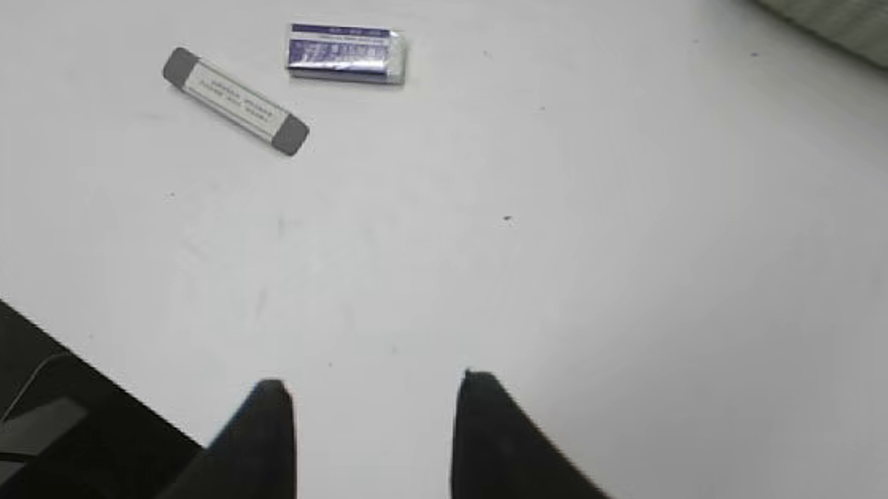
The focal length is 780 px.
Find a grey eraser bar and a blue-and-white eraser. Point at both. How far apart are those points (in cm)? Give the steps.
Grey eraser bar: at (218, 91), depth ≈ 32.5 cm
Blue-and-white eraser: at (364, 54), depth ≈ 32.1 cm
Gap in the image plane ≈ 6.2 cm
Depth gap = 32.5 - 32.1 = 0.4 cm
Distance = sqrt(gap in the image plane^2 + depth gap^2) = sqrt(6.2^2 + 0.4^2) = 6.2 cm
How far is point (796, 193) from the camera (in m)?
0.31
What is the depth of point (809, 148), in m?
0.31
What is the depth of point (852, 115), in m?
0.31
